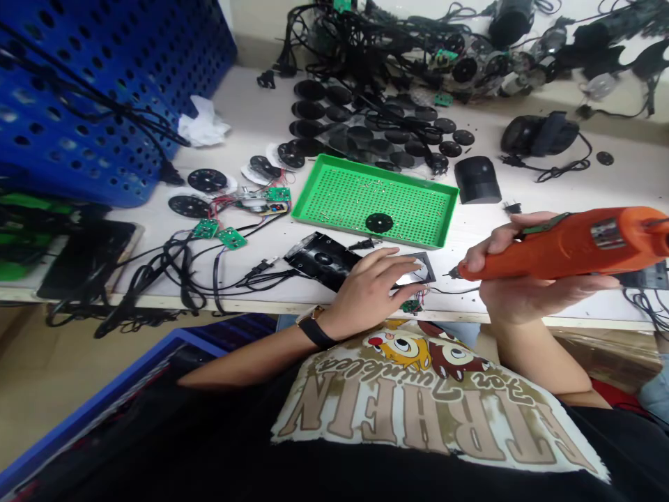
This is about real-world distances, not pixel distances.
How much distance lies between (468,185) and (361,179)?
192 mm

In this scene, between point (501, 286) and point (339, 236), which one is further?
point (339, 236)

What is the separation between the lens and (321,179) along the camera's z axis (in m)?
0.399

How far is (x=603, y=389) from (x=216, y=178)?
1.276 metres

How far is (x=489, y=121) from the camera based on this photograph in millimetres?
406

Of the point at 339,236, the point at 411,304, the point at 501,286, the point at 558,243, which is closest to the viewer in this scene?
the point at 558,243

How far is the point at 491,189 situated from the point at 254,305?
18.32 inches

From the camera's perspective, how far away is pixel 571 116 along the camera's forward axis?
393 millimetres

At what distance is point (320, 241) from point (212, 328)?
0.649 metres

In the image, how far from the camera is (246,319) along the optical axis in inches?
38.81

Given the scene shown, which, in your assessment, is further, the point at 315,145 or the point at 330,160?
the point at 315,145

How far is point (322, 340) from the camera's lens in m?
0.266

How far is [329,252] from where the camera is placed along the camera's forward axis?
1.183ft

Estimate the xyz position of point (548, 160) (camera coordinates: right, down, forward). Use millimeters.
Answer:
(448, -257, 382)

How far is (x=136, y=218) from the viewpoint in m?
0.425

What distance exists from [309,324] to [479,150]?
0.508m

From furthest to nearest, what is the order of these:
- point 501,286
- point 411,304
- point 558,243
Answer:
point 411,304
point 501,286
point 558,243

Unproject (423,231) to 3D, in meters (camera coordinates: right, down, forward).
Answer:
(0.152, -0.046, 0.363)

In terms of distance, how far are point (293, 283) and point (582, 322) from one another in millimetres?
516

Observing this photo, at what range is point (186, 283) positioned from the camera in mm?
387

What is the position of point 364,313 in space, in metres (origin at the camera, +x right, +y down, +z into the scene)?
(0.034, 0.093, 0.248)

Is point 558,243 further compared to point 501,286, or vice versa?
point 501,286

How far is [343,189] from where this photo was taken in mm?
391
